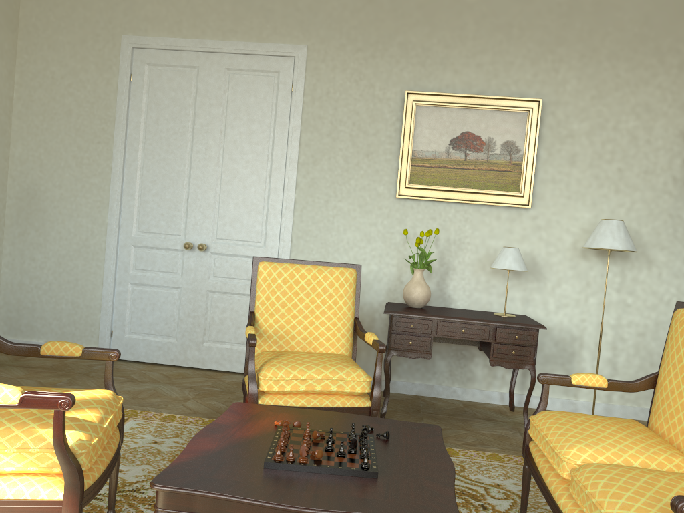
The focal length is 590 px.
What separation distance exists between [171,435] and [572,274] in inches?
129

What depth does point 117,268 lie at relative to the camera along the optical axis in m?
5.17

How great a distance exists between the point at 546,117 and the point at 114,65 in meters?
3.68

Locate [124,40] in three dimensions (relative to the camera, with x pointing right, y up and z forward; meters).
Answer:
(-1.87, 1.86, 5.09)

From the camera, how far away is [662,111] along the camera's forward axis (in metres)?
4.68

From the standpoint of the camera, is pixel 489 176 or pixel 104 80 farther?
pixel 104 80

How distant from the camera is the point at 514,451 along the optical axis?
3.72m

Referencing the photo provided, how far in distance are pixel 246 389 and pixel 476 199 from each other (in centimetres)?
258

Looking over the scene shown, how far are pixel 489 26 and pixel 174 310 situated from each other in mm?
3545

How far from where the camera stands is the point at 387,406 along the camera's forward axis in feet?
14.7

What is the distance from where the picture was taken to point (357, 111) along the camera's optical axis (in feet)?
16.2

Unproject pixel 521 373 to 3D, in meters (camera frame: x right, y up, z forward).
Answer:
(1.46, -0.95, 4.84)

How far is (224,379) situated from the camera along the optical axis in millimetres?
4873

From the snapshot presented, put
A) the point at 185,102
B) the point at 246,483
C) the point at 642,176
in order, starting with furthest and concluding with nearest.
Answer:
the point at 185,102
the point at 642,176
the point at 246,483

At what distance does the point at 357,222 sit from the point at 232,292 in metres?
1.22

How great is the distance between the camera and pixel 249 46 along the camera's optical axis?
16.4 ft

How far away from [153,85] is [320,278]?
2.70 m

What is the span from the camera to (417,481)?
6.10 feet

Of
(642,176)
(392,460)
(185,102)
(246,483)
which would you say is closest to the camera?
(246,483)

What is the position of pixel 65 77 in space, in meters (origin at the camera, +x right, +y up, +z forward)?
(-2.42, 1.57, 5.17)

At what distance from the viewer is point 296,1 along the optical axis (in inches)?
195

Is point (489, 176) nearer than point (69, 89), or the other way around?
point (489, 176)
